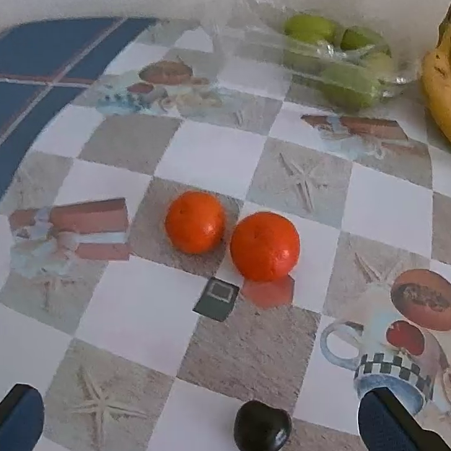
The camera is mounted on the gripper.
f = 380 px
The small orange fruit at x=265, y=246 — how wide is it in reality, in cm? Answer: Around 3.9 centimetres
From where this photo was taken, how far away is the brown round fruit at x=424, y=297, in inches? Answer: Around 8.2 inches
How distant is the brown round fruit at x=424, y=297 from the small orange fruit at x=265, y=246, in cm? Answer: Around 11.0 centimetres
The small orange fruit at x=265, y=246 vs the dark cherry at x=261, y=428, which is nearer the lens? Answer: The dark cherry
